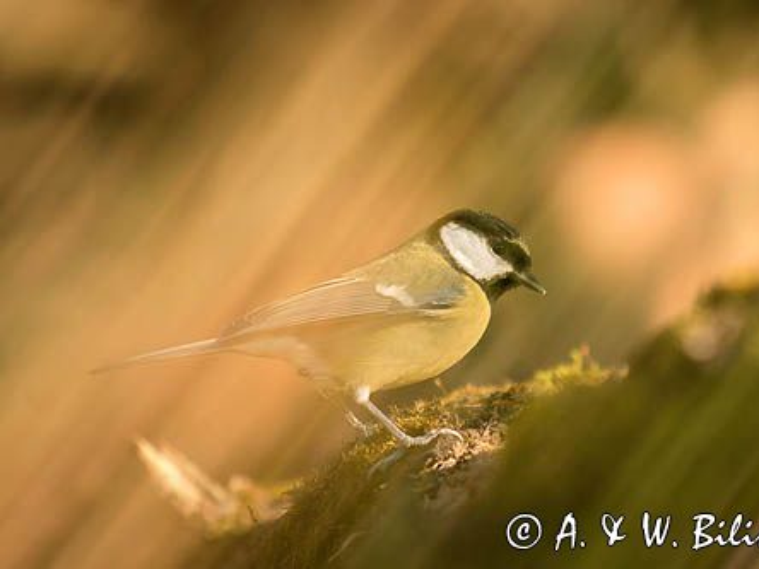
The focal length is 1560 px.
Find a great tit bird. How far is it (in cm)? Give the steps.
Pixel: (387, 316)
Edge pixels: (103, 368), (530, 262)
Apparent span = sqrt((530 - 103)**2 + (368 - 262)**2) = 440 px
Real span ~ 13.2 cm
Depth = focal length * real span / apparent span = 1560 * 13.2 / 440 = 46.8 cm
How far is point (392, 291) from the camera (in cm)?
47.2
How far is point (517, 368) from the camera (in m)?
0.540
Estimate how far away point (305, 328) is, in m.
0.471
